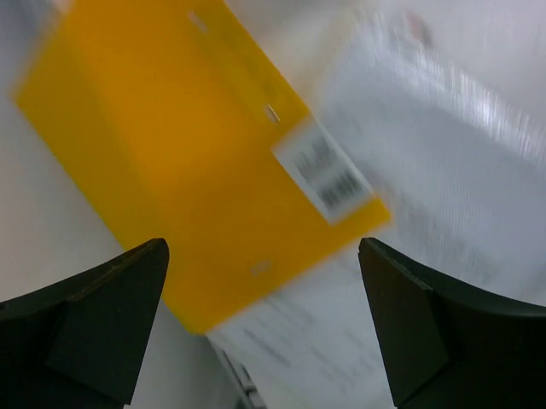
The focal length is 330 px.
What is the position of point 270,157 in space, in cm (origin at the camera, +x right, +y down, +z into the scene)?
(-0.4, -4.0, 26.0)

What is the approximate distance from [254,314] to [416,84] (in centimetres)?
24.0

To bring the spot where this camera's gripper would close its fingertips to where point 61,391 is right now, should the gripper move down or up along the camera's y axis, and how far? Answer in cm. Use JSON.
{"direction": "down", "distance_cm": 2.7}

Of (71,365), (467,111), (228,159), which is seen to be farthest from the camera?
(228,159)

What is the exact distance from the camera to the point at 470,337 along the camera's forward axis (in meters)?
0.07

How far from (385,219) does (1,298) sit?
325 millimetres

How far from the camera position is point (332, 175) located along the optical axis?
0.25 metres

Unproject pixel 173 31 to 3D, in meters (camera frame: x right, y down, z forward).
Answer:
(-0.079, -0.137, 0.256)

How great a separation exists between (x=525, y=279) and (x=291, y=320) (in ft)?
0.63

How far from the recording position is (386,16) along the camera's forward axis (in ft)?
0.72

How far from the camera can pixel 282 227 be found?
0.914 feet

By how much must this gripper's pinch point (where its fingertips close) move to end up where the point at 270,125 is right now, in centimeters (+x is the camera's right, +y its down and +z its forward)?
(0.3, -7.9, 10.1)

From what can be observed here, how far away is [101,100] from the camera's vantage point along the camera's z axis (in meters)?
0.30

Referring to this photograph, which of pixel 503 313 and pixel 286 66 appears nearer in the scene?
pixel 503 313

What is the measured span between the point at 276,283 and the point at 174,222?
110 millimetres

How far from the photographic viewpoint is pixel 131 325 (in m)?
0.12

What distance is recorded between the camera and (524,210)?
230mm

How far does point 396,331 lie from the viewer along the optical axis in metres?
0.11

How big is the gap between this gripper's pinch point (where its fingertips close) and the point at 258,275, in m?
0.16

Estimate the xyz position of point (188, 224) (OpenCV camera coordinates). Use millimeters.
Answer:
(-79, 14, 306)

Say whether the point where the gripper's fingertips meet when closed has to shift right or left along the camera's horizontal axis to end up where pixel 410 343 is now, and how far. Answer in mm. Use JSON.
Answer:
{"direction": "right", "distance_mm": 45}

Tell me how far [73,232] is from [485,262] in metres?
0.39

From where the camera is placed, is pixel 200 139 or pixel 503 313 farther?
pixel 200 139

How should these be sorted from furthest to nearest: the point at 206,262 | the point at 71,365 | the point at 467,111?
1. the point at 206,262
2. the point at 467,111
3. the point at 71,365

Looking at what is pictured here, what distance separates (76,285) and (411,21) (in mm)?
241

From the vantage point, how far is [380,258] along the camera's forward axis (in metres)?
0.12

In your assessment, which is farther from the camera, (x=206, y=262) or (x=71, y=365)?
(x=206, y=262)
